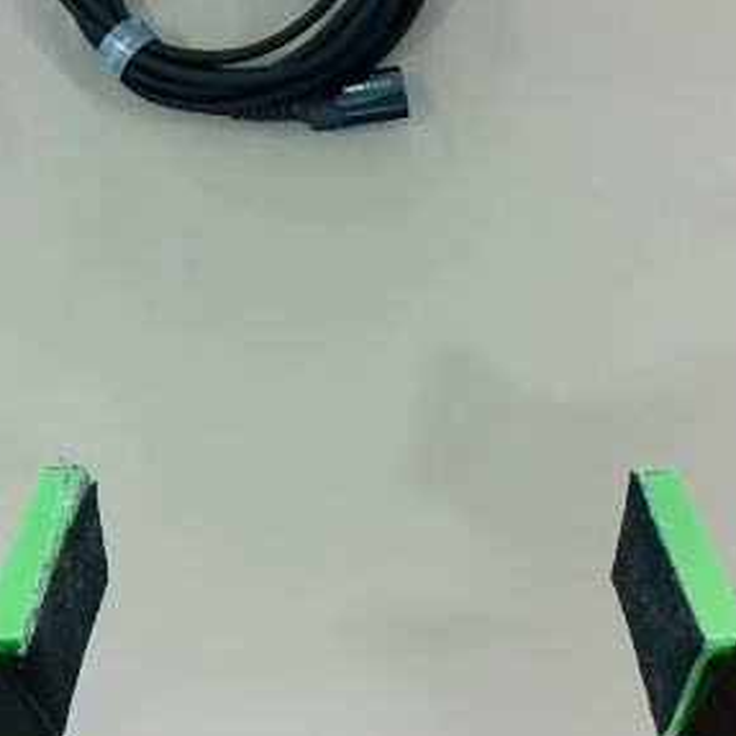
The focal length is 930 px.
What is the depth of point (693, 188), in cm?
30.0
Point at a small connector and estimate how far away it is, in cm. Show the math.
Location: (373, 98)
Edges: (295, 113), (406, 91)
Span in pixels = √((406 − 295)² + (113 − 91)²) = 113 px
Physical span ≈ 3.5 cm
Distance from the camera = focal length × physical span ÷ span in pixels = 930 × 3.5 ÷ 113 = 28.8 cm
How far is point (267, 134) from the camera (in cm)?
29.8
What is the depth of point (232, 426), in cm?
29.3
